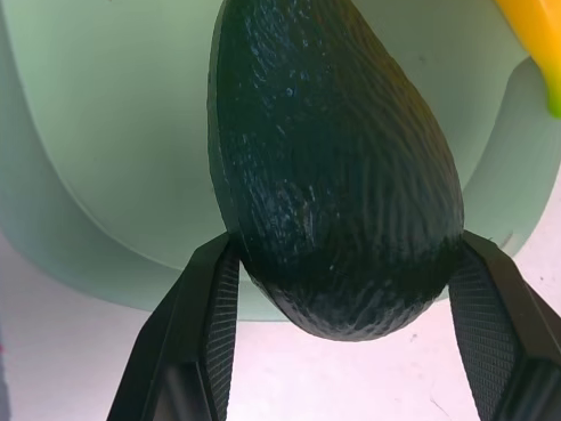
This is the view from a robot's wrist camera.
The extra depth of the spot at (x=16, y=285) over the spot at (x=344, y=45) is 3.4 inches.
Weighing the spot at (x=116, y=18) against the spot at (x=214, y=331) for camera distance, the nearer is the spot at (x=214, y=331).
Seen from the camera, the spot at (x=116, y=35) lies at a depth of 6.3 inches.
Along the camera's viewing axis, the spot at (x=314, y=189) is 3.6 inches out.
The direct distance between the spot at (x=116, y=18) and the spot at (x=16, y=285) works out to 4.3 inches.
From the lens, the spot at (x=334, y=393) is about 7.2 inches away.
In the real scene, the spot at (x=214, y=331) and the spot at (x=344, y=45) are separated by 2.6 inches, point to point.
